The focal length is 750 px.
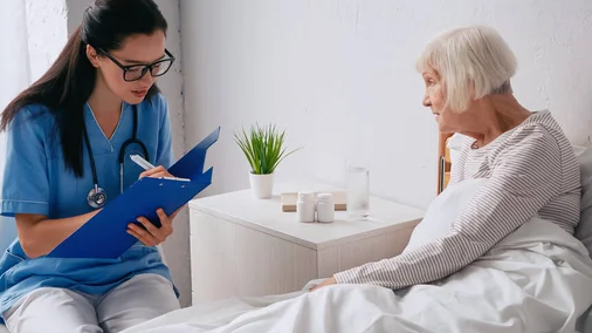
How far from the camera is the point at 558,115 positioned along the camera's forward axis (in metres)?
1.88

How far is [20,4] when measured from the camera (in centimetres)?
261

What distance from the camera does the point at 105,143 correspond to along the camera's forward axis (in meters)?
1.95

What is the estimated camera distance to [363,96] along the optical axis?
2384mm

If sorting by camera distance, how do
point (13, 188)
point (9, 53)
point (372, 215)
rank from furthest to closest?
point (9, 53)
point (372, 215)
point (13, 188)

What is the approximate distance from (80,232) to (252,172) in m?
0.85

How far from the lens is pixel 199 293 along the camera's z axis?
96.2 inches

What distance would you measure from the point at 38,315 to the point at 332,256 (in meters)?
0.73

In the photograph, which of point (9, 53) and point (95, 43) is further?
point (9, 53)

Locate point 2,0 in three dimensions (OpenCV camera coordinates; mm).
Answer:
(-1007, -569, 2599)

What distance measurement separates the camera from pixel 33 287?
1.85 metres

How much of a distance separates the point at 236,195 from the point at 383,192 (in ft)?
1.55

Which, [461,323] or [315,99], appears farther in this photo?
[315,99]

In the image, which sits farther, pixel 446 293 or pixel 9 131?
pixel 9 131

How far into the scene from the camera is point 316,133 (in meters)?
2.57

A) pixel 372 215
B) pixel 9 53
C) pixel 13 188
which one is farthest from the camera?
pixel 9 53

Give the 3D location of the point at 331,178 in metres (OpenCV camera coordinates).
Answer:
(0.12, 0.04, 2.55)

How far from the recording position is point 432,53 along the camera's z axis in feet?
5.76

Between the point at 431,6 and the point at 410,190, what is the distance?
1.81 feet

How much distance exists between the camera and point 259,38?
2.73 metres

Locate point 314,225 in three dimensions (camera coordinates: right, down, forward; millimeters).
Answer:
(50, 164, 2086)

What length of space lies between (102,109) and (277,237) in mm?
572

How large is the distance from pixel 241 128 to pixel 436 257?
4.79 feet
